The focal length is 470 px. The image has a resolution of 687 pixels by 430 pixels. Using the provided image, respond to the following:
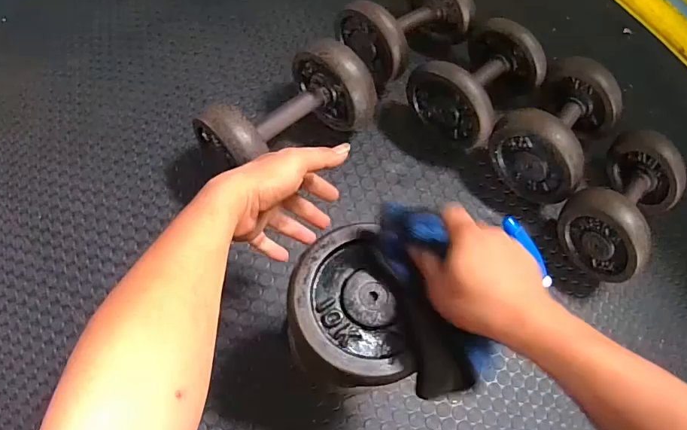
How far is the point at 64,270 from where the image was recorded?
0.581 m

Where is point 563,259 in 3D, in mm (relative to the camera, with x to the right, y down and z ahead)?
(340, 60, 660)

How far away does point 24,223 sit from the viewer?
597 millimetres

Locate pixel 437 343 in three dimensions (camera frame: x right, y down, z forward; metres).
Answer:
(0.079, 0.106, 0.372)

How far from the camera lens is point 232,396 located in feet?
1.763

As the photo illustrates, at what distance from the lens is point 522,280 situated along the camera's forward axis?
1.006 ft

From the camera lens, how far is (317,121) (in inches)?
27.76

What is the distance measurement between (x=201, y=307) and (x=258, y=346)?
33.8 centimetres

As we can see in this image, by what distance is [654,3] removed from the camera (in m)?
0.625

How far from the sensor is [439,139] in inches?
28.74

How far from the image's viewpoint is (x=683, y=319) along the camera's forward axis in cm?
65.1

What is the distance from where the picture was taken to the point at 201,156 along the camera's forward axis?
0.674m

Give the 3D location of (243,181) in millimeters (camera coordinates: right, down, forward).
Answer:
(-75, -26, 347)
